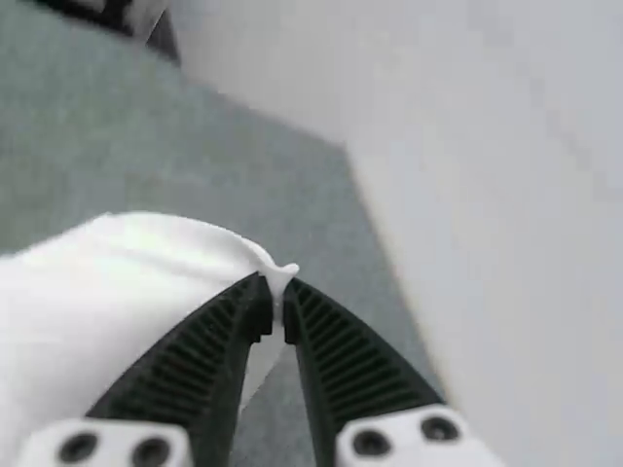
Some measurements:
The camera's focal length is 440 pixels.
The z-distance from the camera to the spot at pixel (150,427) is 0.074 m.
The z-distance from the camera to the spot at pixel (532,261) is 0.428 m.
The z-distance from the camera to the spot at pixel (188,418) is 0.081 m.
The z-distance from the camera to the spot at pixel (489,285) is 0.459 m.
